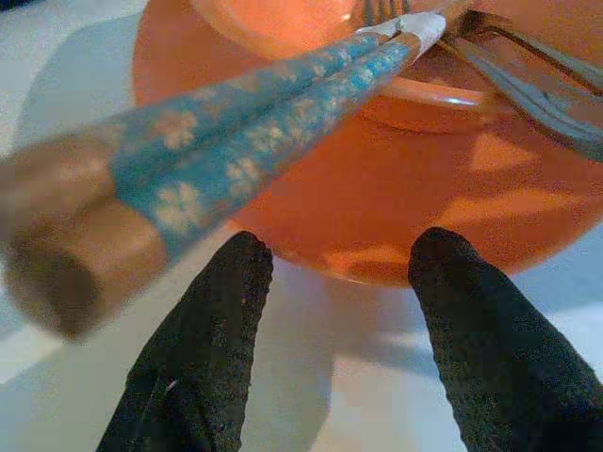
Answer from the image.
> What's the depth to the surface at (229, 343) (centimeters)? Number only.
7.0
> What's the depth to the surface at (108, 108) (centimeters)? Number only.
16.7
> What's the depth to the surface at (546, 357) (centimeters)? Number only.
5.9
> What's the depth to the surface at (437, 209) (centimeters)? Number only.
12.0
